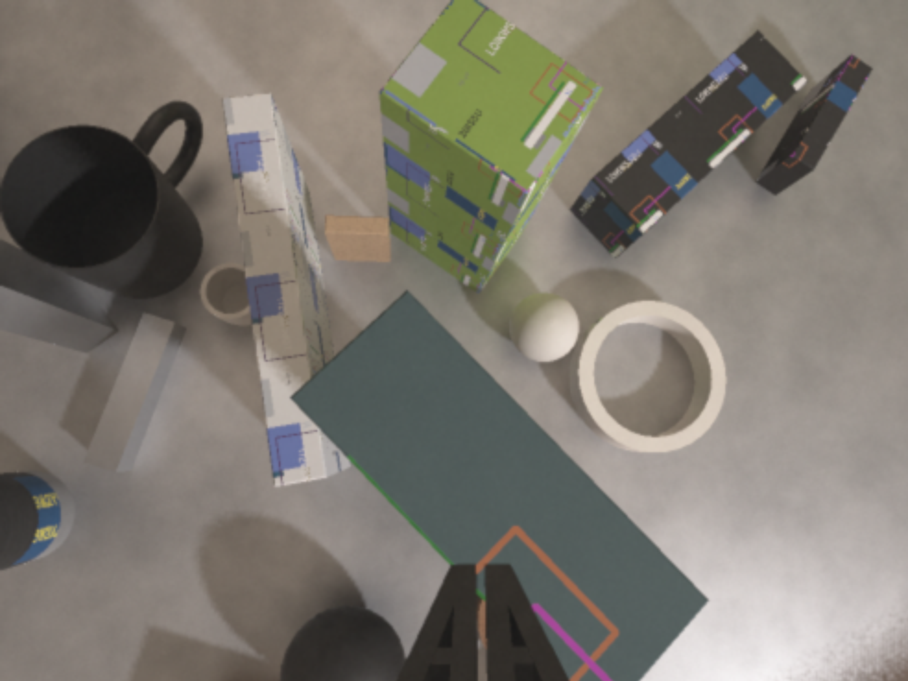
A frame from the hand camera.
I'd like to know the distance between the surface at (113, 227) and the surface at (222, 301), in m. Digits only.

0.08

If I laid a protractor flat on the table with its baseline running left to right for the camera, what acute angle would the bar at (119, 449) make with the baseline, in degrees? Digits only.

73

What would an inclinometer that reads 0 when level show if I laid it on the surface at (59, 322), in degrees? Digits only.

90

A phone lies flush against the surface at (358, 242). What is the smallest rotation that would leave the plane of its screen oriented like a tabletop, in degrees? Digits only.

89

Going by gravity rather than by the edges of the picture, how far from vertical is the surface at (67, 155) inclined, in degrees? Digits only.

1

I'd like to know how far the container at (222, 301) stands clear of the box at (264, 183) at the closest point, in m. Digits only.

0.01

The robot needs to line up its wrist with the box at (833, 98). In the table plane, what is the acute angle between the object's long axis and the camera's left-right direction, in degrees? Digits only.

57

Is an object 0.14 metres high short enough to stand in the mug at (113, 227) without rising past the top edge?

no

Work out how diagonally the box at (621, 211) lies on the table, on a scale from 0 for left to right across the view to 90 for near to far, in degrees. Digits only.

43

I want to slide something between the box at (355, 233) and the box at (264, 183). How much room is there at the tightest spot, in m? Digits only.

0.01

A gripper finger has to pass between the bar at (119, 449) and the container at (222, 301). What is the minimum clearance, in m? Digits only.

0.02

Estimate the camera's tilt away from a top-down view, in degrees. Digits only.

10

